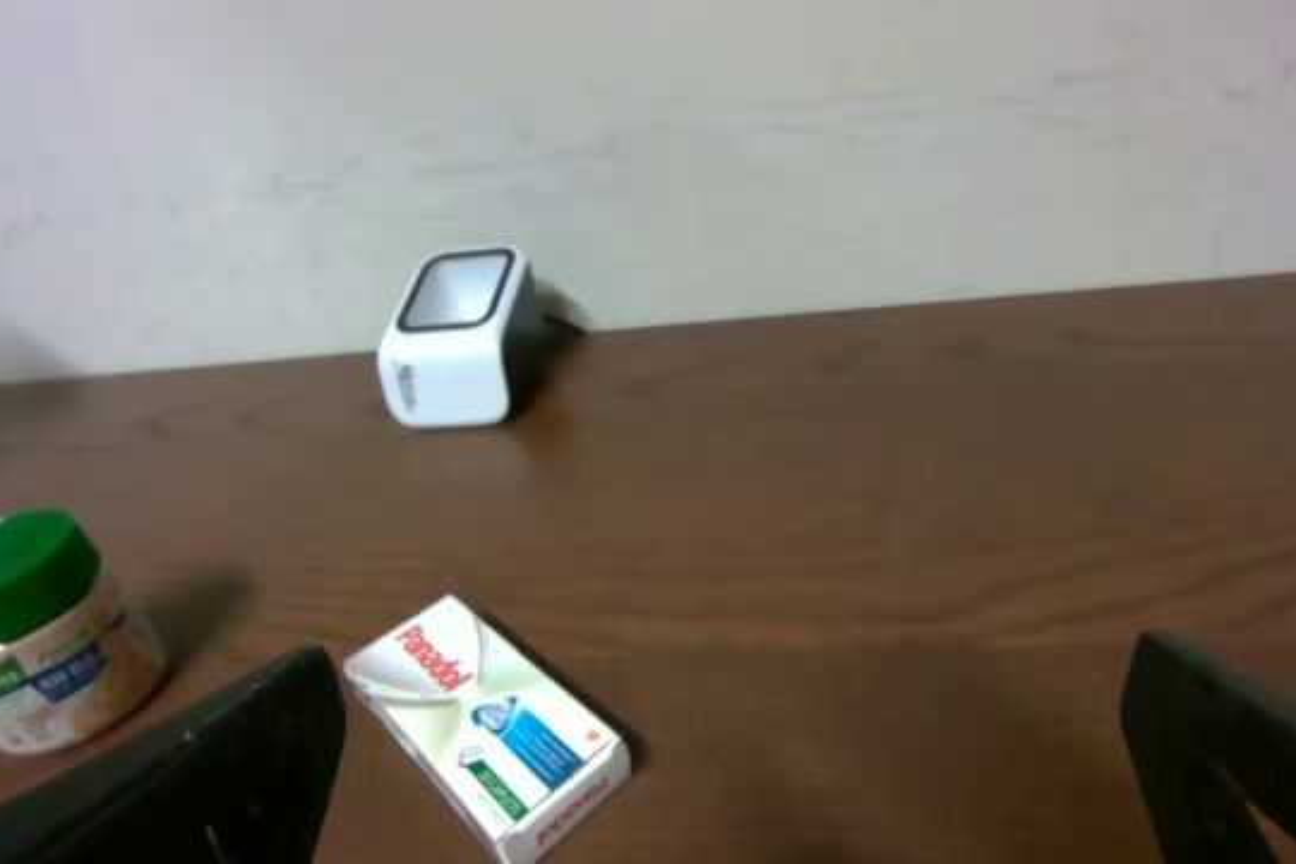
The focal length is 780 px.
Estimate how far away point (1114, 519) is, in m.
0.354
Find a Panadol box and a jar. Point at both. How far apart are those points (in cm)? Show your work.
Panadol box: pixel (517, 752), depth ≈ 26.2 cm
Jar: pixel (63, 656), depth ≈ 30.5 cm
Difference across the image ≈ 19.2 cm
Depth difference = 30.5 − 26.2 = 4.3 cm
Straight-line distance = √(difference across the image² + depth difference²) = √(19.2² + 4.3²) = 19.7 cm
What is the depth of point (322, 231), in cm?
61.0
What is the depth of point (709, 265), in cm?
59.1
